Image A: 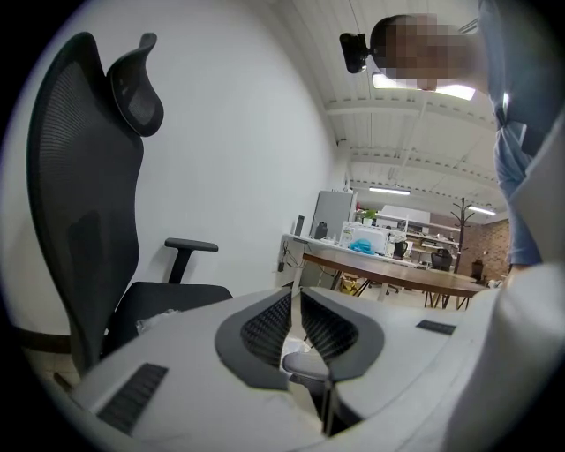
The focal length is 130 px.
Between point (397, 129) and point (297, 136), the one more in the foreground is point (297, 136).
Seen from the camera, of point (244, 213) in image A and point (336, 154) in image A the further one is point (336, 154) in image A.
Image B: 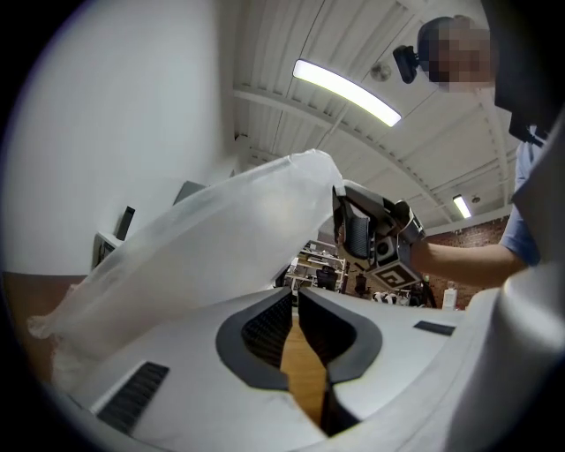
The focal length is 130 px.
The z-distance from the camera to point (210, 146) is 1.35 metres.
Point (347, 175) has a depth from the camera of 2.39 metres.
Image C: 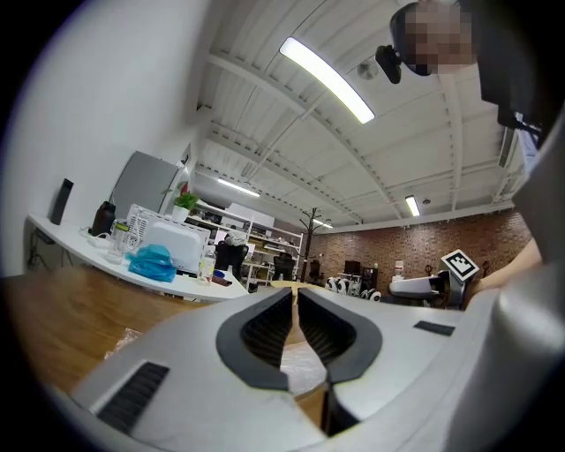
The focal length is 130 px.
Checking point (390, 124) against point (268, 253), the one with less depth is point (390, 124).
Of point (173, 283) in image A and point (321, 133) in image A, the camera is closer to point (173, 283) in image A.
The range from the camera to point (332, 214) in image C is 4.33 metres.
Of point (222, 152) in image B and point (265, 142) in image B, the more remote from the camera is point (265, 142) in image B.
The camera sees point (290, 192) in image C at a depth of 3.56 metres.
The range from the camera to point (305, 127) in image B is 1.68 metres.
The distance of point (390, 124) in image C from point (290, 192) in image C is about 2.69 metres.
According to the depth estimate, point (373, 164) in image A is 2.55 metres from the camera.
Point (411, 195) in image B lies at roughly 2.24 metres from the camera.
